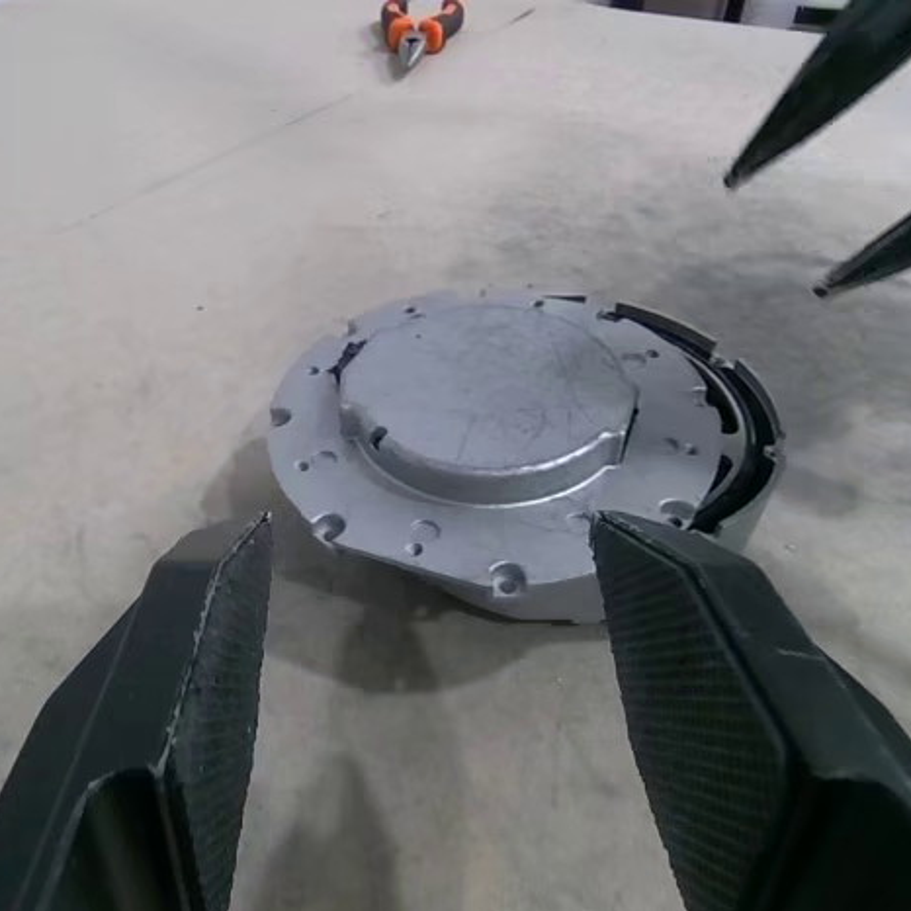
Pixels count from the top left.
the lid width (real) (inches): 4.5
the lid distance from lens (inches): 6.1
